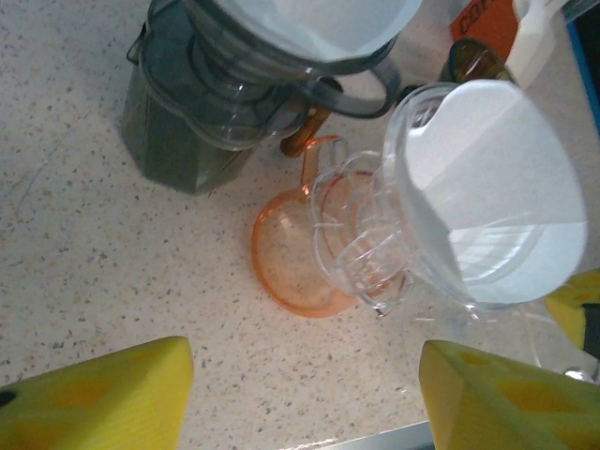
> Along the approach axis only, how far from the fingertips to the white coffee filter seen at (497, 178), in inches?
That'd be 3.9 in.
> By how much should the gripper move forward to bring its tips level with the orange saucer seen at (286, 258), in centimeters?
About 18.2 cm.
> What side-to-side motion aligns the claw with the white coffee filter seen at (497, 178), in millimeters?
Probably 91 mm right.
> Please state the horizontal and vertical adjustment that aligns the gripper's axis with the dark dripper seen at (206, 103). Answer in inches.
The gripper should go 2.0 in left and 1.7 in up.
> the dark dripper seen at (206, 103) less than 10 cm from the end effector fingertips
Nope.
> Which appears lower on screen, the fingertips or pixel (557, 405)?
Pixel (557, 405) is lower in the shot.
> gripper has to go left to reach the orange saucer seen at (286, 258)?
Yep.
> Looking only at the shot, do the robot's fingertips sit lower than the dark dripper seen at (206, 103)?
Yep.
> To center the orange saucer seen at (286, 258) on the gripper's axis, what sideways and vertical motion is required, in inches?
Shift 0.6 in left and 3.3 in down.
